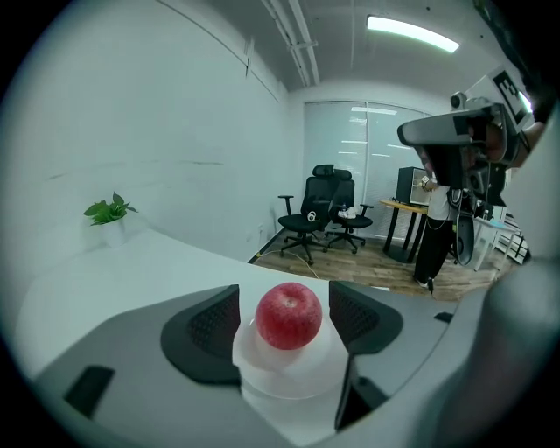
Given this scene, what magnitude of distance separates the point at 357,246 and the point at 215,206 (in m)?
1.921

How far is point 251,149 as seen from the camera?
1.189m

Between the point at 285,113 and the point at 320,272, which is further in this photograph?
the point at 285,113

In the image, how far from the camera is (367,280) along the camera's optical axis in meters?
1.163

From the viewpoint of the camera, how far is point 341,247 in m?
1.804

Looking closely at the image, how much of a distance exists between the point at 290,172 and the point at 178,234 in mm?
1985

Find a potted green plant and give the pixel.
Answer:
(108, 211)

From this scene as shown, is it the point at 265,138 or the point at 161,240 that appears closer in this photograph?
the point at 161,240

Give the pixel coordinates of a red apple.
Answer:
(287, 317)

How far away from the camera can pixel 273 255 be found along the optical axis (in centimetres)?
160.2

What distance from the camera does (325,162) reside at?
2.052 meters

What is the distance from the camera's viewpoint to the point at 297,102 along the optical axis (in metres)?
1.827

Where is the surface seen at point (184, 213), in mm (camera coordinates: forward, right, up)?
(667, -568, 46)

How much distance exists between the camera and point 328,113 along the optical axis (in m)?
1.774

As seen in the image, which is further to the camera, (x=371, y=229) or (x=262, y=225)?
(x=371, y=229)

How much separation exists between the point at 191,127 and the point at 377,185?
244.6 cm

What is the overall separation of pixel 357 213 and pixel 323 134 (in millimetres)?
1447

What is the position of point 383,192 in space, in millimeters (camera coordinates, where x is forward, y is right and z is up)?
(1842, 1673, 463)

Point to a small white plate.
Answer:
[282,374]

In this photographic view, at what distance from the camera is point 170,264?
273 mm
